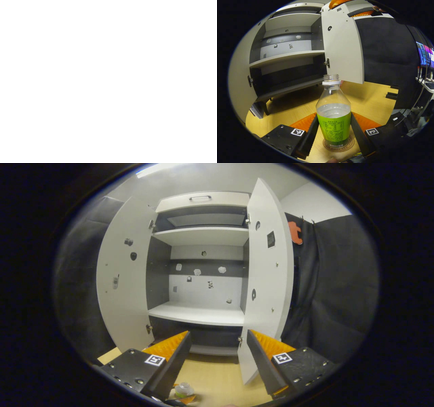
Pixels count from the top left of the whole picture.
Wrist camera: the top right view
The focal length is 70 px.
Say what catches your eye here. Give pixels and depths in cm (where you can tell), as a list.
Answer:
- lit monitor (427, 55)
- round coaster (348, 146)
- bottle (333, 113): 9.6 cm

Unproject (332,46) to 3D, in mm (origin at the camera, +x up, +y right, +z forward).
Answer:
(210, 29, 343)

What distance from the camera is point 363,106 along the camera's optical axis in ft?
1.02

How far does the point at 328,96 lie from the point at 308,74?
570mm

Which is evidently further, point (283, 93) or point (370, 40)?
point (370, 40)

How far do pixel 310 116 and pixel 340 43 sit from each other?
0.33 metres

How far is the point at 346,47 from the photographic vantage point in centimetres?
26.6

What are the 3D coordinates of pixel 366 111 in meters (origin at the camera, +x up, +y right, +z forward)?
(-0.161, 0.191, 0.277)

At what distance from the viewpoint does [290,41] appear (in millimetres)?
501

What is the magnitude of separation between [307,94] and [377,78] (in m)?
0.93

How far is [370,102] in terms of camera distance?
1.086 ft

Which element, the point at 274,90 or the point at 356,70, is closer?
the point at 356,70

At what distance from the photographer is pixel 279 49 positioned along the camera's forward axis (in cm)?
46.6

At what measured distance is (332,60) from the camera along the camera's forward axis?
0.37 m

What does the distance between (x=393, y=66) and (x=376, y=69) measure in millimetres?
429

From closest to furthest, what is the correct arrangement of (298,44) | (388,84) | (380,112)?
(380,112)
(298,44)
(388,84)

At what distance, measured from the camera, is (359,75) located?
255mm

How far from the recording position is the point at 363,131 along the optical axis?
0.203ft
